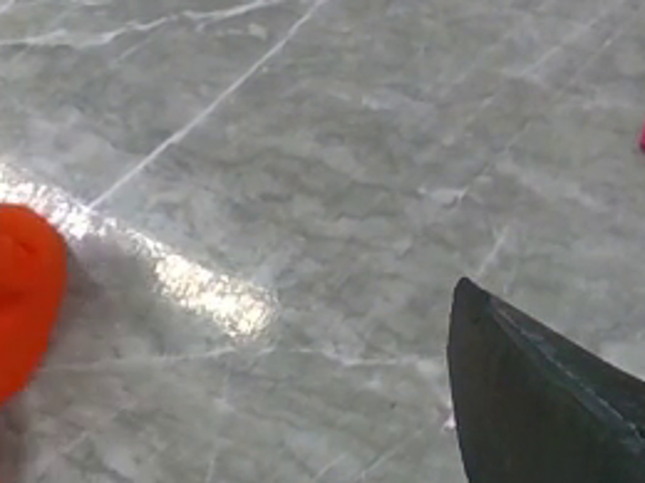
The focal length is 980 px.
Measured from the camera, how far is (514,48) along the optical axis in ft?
1.294

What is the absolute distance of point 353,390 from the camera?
363 millimetres

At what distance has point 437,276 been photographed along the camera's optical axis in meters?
0.372

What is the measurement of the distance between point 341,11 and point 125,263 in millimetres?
138

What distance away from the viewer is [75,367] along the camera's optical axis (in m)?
0.374

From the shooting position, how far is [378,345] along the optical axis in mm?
367

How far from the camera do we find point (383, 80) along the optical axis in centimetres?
39.6

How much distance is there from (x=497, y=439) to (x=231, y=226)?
264mm

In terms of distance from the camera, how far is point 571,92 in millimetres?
387

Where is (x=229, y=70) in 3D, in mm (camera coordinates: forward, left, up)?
(403, 39, 71)

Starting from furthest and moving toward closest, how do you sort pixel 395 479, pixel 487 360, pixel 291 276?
pixel 291 276 > pixel 395 479 > pixel 487 360

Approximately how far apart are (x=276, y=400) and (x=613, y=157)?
15.5cm

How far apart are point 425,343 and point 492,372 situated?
236 millimetres

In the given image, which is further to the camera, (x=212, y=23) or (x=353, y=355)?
(x=212, y=23)

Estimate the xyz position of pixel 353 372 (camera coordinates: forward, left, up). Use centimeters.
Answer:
(36.5, -1.0, -4.8)

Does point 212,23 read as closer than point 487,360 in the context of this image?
No

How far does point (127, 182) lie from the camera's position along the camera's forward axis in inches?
15.50

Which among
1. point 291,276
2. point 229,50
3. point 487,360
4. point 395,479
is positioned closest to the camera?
point 487,360

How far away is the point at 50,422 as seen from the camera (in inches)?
14.54

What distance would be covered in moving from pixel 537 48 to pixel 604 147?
48 mm

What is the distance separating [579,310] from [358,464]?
0.096 meters

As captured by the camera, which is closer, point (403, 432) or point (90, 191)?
point (403, 432)

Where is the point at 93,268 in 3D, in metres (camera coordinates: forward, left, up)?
(0.385, 0.092, -0.011)
